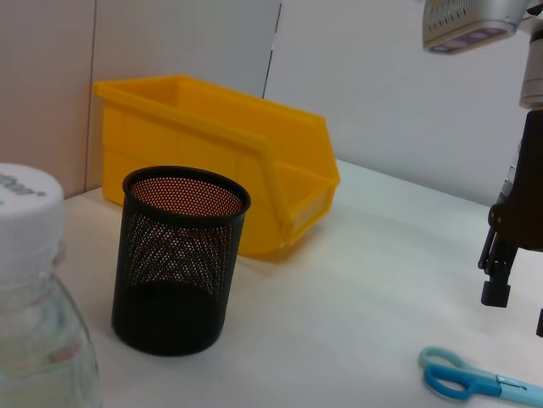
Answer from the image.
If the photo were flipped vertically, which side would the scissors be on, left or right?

right

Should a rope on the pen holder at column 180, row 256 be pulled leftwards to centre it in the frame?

no

